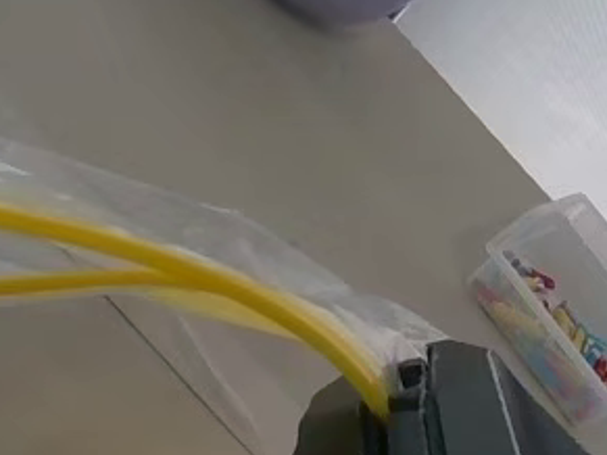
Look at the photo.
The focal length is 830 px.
**Question:** Based on this photo, what's the distance between pixel (384, 224) and pixel (130, 42)?
[A] 5.5 inches [B] 2.5 inches
**Answer:** A

**Question:** Depth reading at pixel (130, 42)?
[A] 6.3 inches [B] 27.9 inches [C] 13.3 inches [D] 58.6 inches
**Answer:** C

**Question:** Check whether the distance from the camera to pixel (144, 374) is below 16 inches.
[A] No [B] Yes
**Answer:** B

